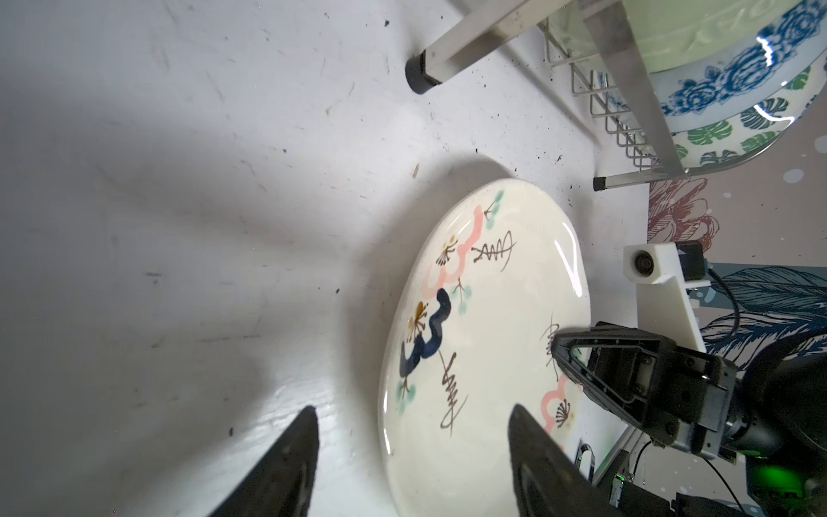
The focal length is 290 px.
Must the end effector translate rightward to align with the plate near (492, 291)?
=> Yes.
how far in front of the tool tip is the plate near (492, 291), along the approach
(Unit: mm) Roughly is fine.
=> 91mm.
